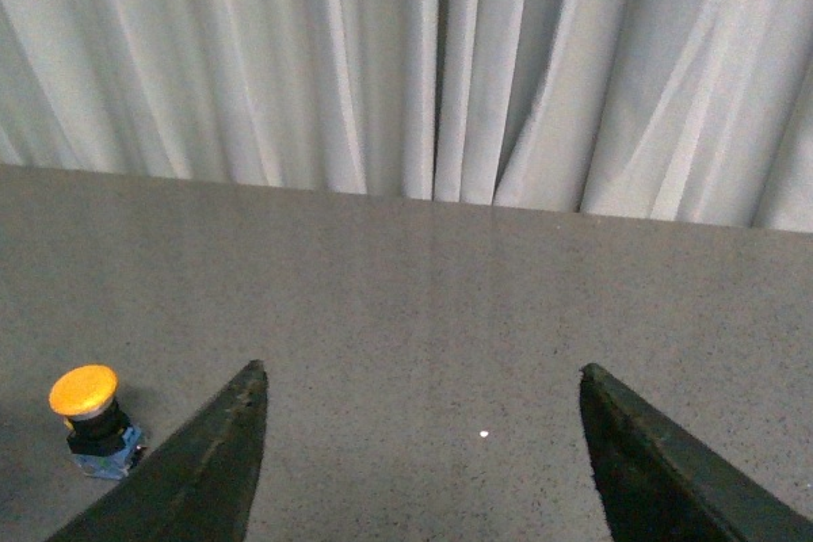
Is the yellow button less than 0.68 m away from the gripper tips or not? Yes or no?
yes

